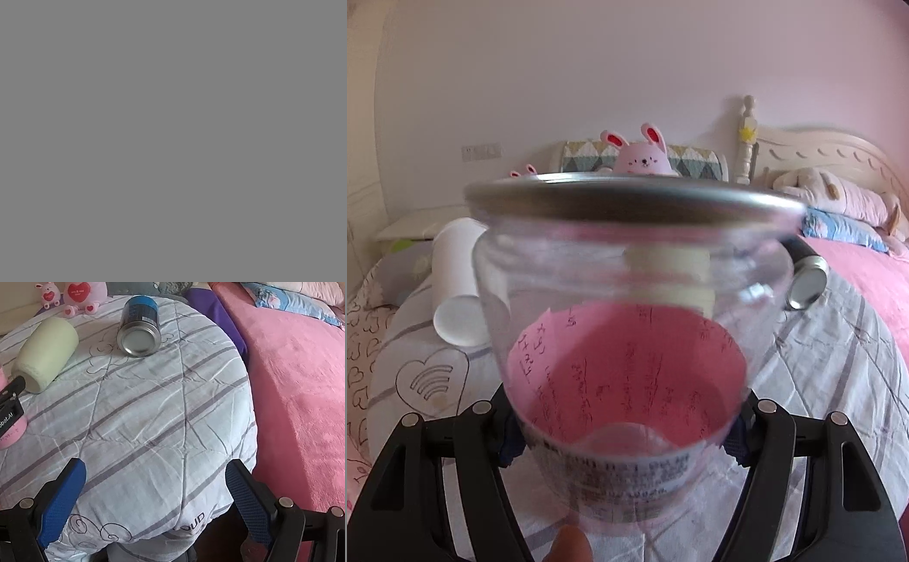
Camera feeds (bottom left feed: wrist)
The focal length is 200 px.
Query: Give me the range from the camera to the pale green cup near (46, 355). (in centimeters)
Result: 22.9 centimeters
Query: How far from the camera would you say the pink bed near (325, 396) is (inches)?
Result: 19.0 inches
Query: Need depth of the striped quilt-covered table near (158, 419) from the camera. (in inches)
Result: 9.0 inches
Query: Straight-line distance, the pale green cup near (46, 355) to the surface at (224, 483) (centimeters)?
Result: 28.1 centimeters
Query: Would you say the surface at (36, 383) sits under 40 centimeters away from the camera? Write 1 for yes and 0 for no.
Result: 1
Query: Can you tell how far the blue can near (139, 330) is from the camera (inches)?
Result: 10.3 inches
